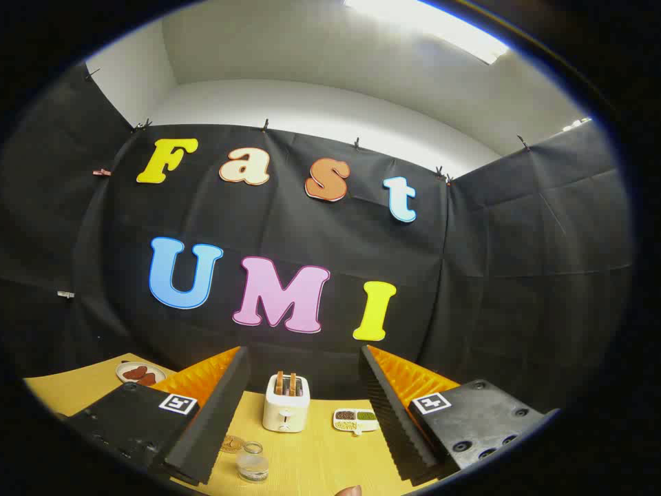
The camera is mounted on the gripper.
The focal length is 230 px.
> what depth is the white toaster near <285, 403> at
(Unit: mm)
430 millimetres
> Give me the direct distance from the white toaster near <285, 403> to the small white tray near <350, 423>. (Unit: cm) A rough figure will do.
31 centimetres
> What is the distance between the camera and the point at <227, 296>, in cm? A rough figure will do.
76 centimetres
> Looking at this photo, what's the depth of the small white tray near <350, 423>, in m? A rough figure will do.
0.53 metres
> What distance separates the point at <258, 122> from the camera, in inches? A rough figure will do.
47 inches
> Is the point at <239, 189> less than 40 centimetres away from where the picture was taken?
Nope
